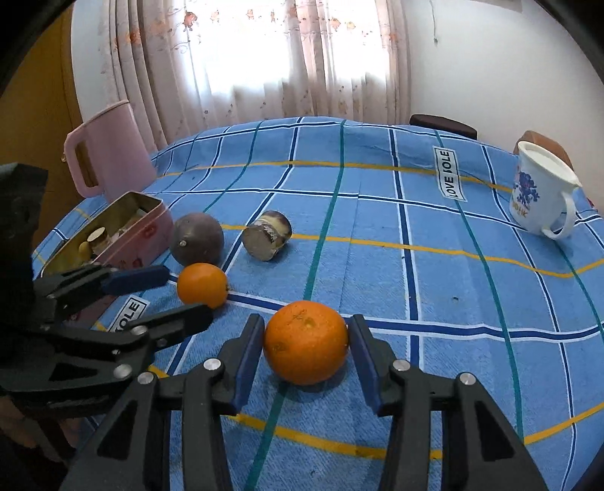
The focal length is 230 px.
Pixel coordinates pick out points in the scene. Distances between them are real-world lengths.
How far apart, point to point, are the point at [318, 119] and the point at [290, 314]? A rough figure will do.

Somewhere around 34 centimeters.

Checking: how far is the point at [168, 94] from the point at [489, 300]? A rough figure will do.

Roughly 122 centimeters in a straight line.

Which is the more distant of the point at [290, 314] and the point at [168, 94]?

The point at [168, 94] is the farther one.

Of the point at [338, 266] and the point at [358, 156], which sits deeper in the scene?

The point at [358, 156].

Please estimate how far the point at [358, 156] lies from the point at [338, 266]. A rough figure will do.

Just about 20 centimeters.

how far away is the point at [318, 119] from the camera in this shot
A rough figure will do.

Roughly 34 centimeters from the viewpoint.

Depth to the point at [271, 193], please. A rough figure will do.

Maybe 28 centimeters.

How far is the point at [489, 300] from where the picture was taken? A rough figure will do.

13 centimeters or so.

